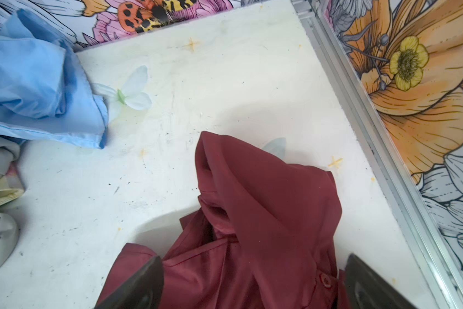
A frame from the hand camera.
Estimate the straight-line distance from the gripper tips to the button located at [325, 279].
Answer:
The gap from the gripper tips to the button located at [325, 279] is around 12.0 centimeters.
